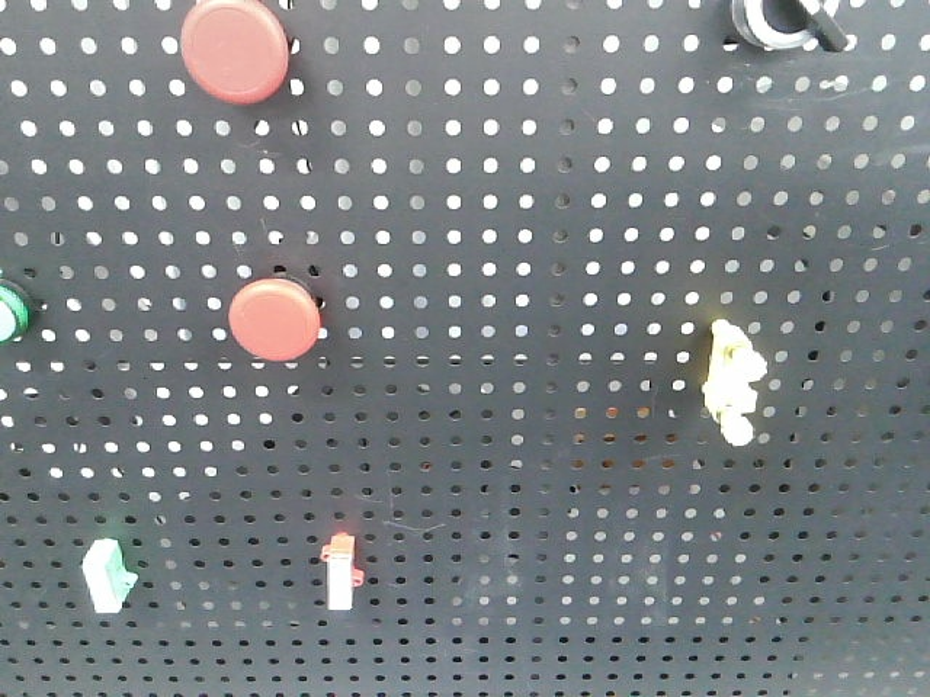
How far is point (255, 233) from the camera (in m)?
0.315
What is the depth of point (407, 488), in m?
0.380
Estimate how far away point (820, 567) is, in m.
0.405
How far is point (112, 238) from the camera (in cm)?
31.7
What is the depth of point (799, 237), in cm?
32.2
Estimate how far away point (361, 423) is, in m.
0.361
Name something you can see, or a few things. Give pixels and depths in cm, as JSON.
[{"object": "red-white contact block", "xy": [343, 575], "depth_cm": 38.3}, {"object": "green push button", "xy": [15, 311], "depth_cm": 31.6}, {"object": "yellow-white contact block", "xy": [736, 365], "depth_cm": 30.9}, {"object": "black perforated pegboard panel", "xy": [349, 347], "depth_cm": 34.2}, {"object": "green-white contact block", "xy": [106, 575], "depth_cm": 38.1}]
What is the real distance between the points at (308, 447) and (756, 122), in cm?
25.7
